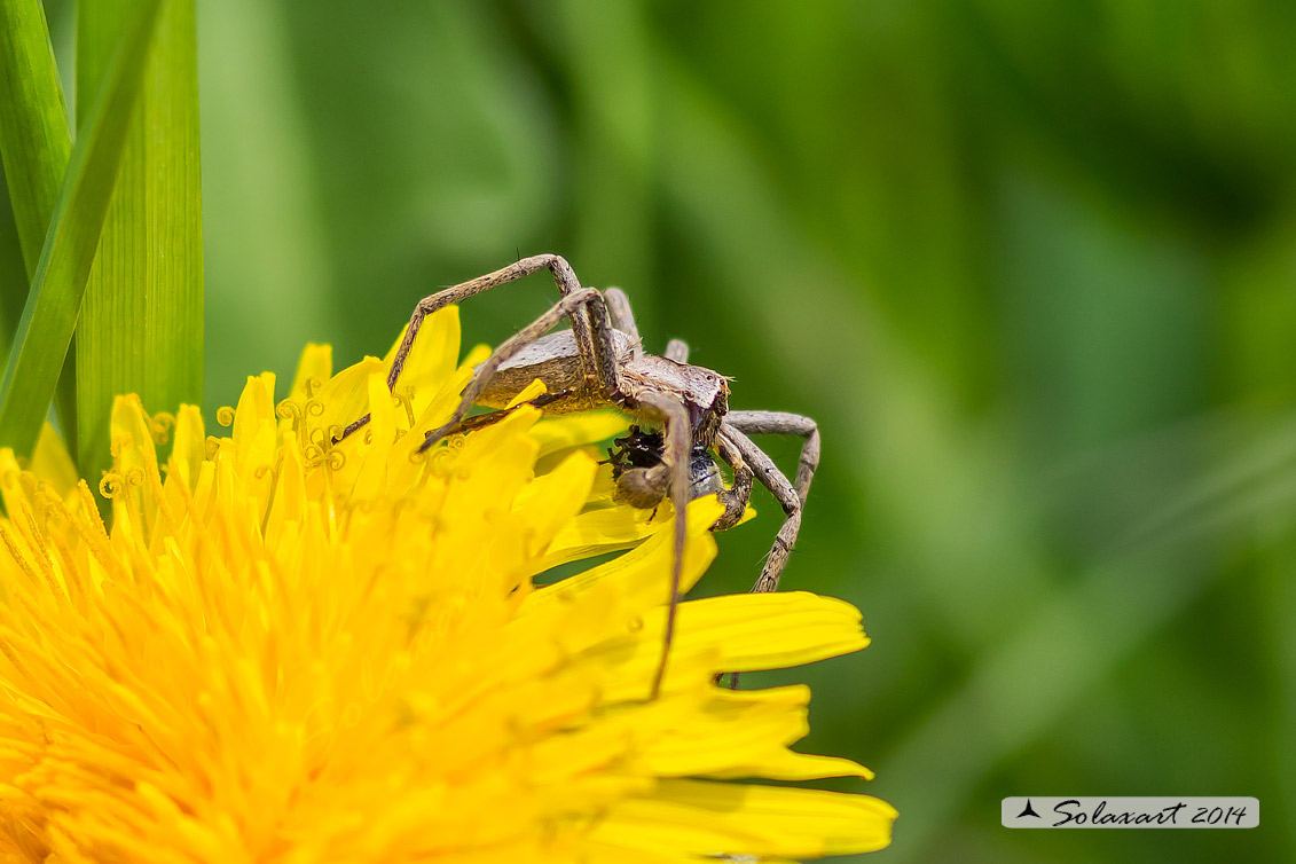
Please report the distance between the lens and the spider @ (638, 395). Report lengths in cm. 5.4
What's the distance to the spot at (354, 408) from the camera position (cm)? 5.7
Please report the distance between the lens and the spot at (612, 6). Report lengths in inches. 3.0
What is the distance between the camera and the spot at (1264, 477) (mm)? 75
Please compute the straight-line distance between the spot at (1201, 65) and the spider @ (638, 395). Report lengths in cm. 4.1
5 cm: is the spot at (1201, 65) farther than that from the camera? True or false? true
